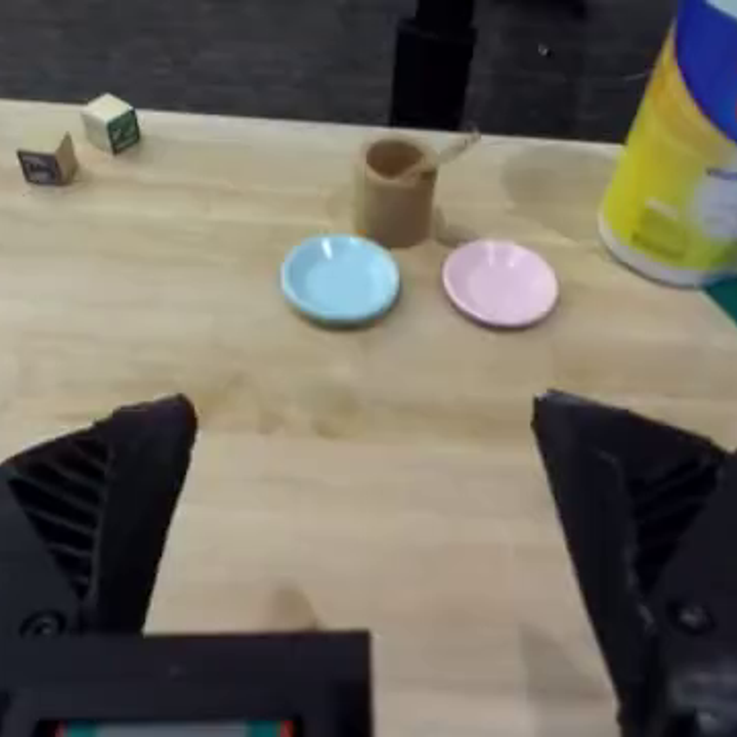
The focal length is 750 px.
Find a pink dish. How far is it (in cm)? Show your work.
Position in the image: (500, 285)
Endpoints: (443, 284), (557, 284)
Size in the image = 557 − 443 = 114 px
Actual size ≈ 7.9 cm
Depth = focal length × actual size ÷ size in the image = 750 × 7.9 ÷ 114 = 52.0 cm
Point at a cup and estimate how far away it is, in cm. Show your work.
Position in the image: (394, 189)
Endpoints: (388, 246), (399, 139)
Size in the image = √((399 − 388)² + (246 − 139)²) = 108 px
Actual size ≈ 7.6 cm
Depth = focal length × actual size ÷ size in the image = 750 × 7.6 ÷ 108 = 52.8 cm
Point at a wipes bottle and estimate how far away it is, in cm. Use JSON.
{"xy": [729, 134], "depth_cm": 43.9}
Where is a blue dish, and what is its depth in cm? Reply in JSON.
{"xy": [340, 277], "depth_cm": 50.8}
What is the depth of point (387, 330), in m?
0.494
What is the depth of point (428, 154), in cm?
52.3
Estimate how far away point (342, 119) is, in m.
2.129
